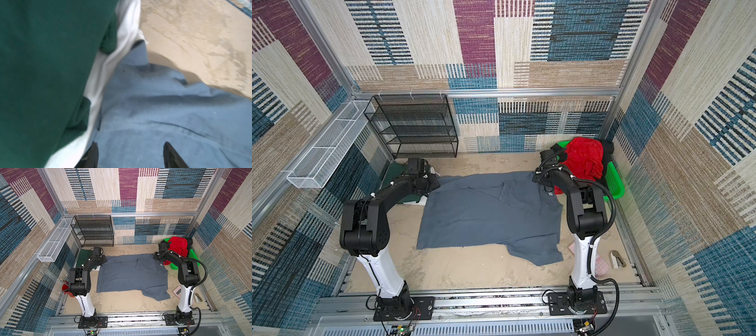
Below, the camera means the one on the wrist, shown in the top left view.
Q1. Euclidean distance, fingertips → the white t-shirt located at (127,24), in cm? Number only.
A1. 11.4

